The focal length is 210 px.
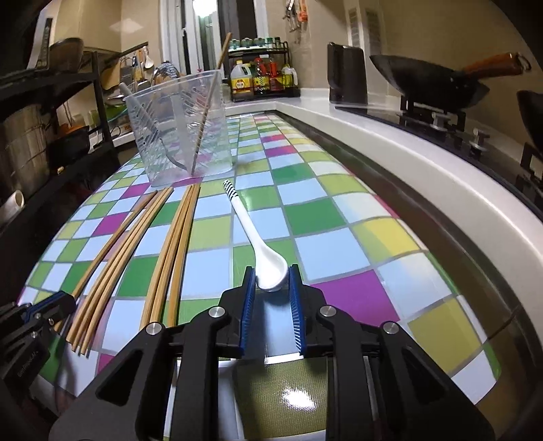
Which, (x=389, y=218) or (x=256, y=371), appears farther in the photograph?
(x=389, y=218)

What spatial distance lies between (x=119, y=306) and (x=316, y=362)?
0.145 meters

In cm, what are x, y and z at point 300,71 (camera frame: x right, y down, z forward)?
(17.0, -87.4, 96.9)

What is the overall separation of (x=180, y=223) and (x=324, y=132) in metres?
0.343

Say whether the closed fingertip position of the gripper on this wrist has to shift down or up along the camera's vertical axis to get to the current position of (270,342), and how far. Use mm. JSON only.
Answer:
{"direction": "down", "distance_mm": 31}

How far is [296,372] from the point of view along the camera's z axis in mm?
87

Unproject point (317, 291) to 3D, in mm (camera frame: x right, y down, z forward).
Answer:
(23, 33, 95)

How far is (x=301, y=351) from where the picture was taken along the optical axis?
67 mm

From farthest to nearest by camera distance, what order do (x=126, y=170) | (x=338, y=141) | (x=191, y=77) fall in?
(x=126, y=170)
(x=338, y=141)
(x=191, y=77)

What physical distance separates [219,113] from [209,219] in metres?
0.159

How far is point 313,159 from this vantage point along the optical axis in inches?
11.52

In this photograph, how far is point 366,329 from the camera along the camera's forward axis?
2.74 inches

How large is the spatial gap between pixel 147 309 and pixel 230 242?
0.088m

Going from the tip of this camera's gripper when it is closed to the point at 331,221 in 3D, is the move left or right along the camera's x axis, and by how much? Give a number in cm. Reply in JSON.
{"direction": "right", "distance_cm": 5.2}

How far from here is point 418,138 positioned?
0.798ft

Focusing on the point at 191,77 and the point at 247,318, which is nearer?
the point at 247,318

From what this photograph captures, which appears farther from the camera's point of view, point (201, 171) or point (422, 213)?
point (201, 171)

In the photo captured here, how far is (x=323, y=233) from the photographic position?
169mm

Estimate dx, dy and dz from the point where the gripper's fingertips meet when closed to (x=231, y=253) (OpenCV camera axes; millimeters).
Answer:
(-32, -12, 33)

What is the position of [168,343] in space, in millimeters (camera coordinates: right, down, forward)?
(-40, 47, 64)

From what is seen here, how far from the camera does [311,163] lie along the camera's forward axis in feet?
0.930

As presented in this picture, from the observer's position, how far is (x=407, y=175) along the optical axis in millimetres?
191

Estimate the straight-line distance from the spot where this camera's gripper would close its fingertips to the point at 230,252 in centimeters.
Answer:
4.9

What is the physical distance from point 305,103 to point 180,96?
570 mm

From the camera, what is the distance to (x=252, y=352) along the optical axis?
0.098 metres

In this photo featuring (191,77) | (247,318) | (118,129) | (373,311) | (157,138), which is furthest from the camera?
(118,129)

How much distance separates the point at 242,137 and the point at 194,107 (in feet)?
0.737
